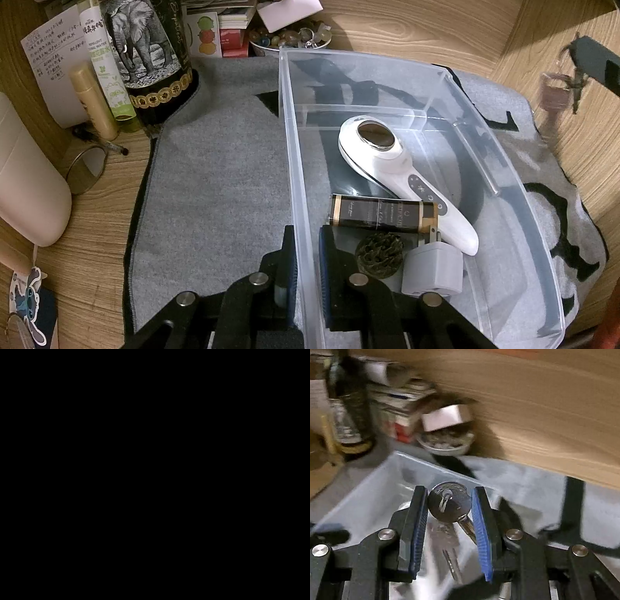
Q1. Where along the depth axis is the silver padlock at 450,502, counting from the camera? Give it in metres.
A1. 0.125 m

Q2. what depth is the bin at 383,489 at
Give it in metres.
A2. 0.305 m

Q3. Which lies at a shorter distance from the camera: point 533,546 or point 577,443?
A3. point 533,546

